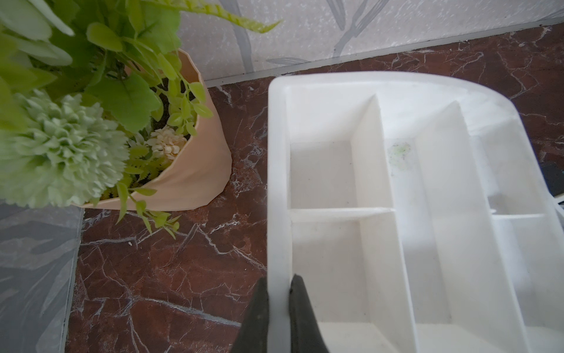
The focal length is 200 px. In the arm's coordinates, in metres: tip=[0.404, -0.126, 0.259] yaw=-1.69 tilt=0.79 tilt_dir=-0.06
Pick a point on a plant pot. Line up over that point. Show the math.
Plant pot: pixel (195, 171)
Spot straight below the gripper: (281, 287)
Offset right in the image ~ -0.108 m
Offset up in the image ~ 0.096 m
Image right, in the arm's axes = (cos(yaw), sin(yaw)) = (cos(-1.69), sin(-1.69)) = (-0.119, -0.993)
Image up, in the arm's axes = (-sin(yaw), cos(yaw)) = (0.993, -0.119)
Move = offset right * image right + offset up * image up = -0.108 * (-0.119, -0.993) + 0.096 * (0.993, -0.119) = (0.108, 0.096) m
New position = tip + move = (0.404, -0.126) + (0.108, 0.096) = (0.512, -0.030) m
Distance to move = sqrt(0.108**2 + 0.096**2) = 0.144 m
Lined up before moving (within 0.02 m)? 0.144 >= 0.02, so no
